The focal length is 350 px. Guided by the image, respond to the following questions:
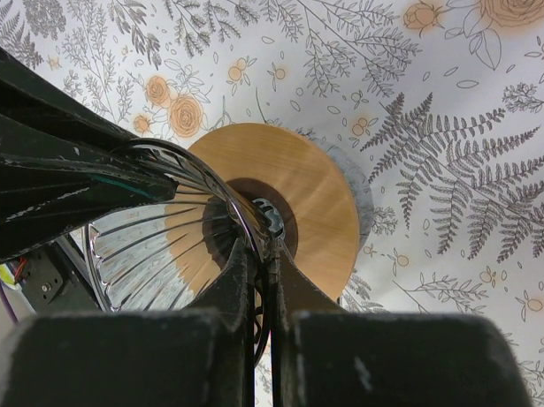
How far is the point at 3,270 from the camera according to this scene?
0.50 meters

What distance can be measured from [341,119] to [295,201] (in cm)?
11.6

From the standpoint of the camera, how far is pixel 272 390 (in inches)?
2.61

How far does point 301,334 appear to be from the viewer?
0.03m

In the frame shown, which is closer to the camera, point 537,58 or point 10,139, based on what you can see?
point 10,139

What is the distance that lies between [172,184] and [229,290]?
83 millimetres

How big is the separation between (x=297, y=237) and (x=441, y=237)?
0.429 ft

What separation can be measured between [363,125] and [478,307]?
0.16 metres

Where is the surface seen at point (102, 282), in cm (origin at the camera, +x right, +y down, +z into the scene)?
(-8.7, 4.1, 17.5)

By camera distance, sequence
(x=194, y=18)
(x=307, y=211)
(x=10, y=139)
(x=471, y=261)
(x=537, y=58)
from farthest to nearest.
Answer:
(x=194, y=18) → (x=471, y=261) → (x=537, y=58) → (x=307, y=211) → (x=10, y=139)

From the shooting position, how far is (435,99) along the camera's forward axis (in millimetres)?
239

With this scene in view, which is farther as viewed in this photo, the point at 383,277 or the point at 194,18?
the point at 194,18

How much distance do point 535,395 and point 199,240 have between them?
0.26 m

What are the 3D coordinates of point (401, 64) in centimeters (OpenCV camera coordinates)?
(9.1, -9.8, 24.4)

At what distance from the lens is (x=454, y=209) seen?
0.25m

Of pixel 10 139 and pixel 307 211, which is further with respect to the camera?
pixel 307 211

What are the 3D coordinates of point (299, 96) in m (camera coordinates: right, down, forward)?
(0.022, -0.086, 0.278)

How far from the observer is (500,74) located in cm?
22.1

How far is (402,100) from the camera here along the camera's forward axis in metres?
0.25

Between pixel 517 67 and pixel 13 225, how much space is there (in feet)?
0.93

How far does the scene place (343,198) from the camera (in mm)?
169

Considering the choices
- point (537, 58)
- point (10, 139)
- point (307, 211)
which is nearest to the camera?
point (10, 139)

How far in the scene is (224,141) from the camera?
0.627ft
